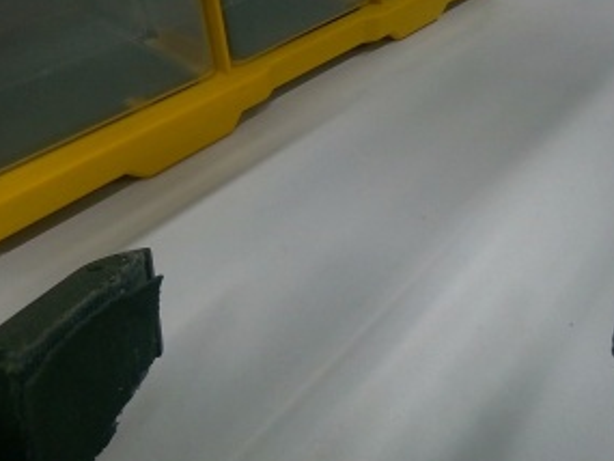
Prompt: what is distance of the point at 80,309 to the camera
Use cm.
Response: From where the picture was taken, the point at 80,309 is about 7.3 cm away.

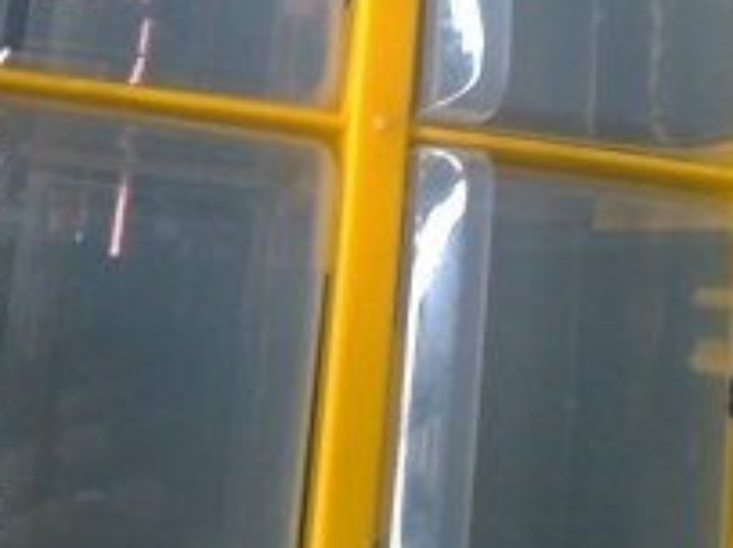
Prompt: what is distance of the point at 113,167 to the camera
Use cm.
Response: From where the picture was taken, the point at 113,167 is about 14.4 cm away.

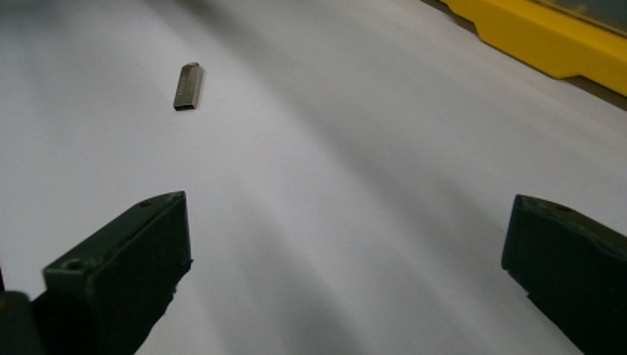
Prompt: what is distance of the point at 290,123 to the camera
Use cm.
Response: From where the picture was taken, the point at 290,123 is about 17.8 cm away.

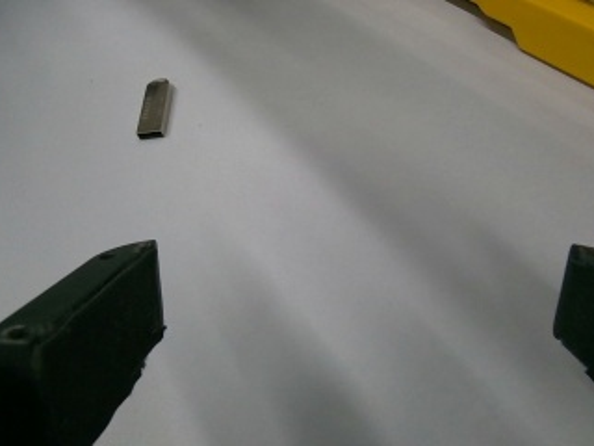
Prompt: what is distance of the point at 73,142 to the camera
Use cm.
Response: From where the picture was taken, the point at 73,142 is about 20.2 cm away.

